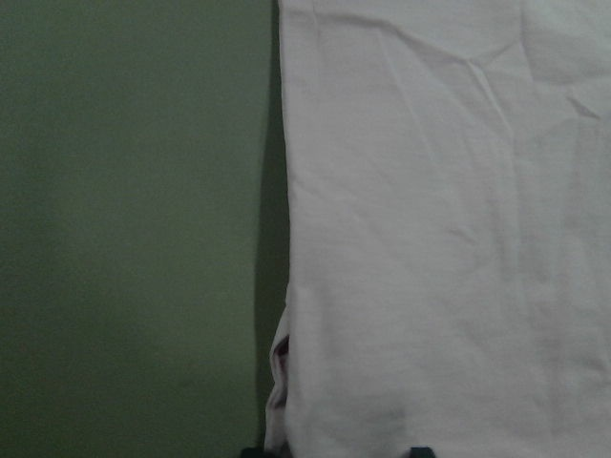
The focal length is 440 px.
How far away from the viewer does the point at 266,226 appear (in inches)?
6.57

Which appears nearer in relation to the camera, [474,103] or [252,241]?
[252,241]

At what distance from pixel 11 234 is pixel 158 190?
51mm

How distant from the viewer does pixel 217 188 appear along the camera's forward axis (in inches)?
6.58

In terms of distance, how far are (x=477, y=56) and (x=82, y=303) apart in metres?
0.186

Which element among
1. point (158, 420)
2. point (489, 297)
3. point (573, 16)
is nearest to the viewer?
point (158, 420)

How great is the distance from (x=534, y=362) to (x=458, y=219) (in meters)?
0.061

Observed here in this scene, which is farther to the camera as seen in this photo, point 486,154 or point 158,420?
point 486,154

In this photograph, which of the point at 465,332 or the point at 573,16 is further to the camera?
the point at 573,16

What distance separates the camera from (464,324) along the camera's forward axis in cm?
16.8

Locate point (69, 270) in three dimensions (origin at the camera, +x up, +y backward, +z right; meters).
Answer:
(-0.014, -0.154, -0.082)

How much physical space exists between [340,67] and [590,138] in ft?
0.372

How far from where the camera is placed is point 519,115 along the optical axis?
0.189 meters

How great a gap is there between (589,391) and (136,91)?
0.687 feet

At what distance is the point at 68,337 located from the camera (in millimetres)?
150

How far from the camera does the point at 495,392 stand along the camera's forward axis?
16.5 cm

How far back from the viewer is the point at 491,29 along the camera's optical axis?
0.196m

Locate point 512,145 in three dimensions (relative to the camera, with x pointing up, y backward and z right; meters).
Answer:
(0.036, -0.186, 0.086)

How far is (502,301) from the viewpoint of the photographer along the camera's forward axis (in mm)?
172

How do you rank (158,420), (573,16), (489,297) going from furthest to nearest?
(573,16) > (489,297) > (158,420)

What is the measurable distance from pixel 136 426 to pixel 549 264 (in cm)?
16.5

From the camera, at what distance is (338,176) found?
0.561ft

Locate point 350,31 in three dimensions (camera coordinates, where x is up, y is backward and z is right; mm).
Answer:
(84, -186, 19)
